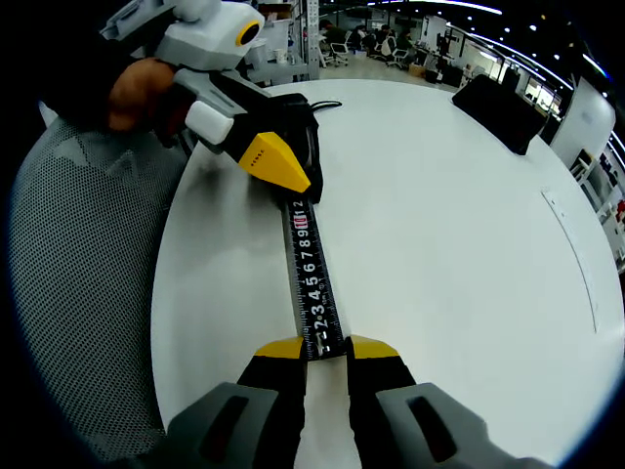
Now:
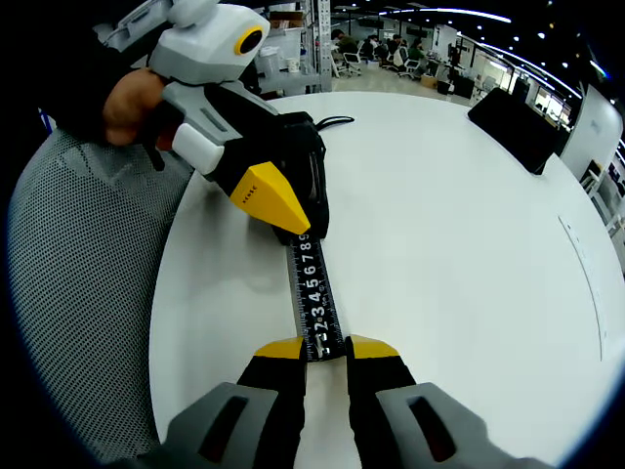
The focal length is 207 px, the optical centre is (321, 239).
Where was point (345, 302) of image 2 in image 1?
[343, 264]
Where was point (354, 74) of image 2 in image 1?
[342, 64]
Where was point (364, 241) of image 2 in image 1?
[358, 210]
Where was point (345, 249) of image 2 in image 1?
[340, 217]
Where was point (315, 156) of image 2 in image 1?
[311, 130]
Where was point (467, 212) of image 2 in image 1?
[453, 185]
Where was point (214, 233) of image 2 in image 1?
[213, 210]
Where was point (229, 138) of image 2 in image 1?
[237, 112]
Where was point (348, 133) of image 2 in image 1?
[337, 116]
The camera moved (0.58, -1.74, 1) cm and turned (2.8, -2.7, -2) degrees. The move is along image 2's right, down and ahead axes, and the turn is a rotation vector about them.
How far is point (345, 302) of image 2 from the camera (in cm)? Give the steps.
Match in image 1: (343, 264)
Lens distortion: small
Without the rotation = (343, 264) rotated by (-2.8, 2.7, 2) degrees = (352, 275)
Parallax in y = 275 − 302 = -27 px
Pixels from centre = 275 − 239 = 36 px
Depth = (focal length × move down − pixels from centre × move ahead) / parallax = (207 × (-1.74) − 36 × 1) / (-27) = (-360.18 − 36) / (-27) = -396.18 / (-27) = 14.7 cm
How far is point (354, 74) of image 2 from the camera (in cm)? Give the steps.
Match in image 1: (342, 64)
Lens distortion: too large to triangulate
Estimated depth ≈ 314.0 cm
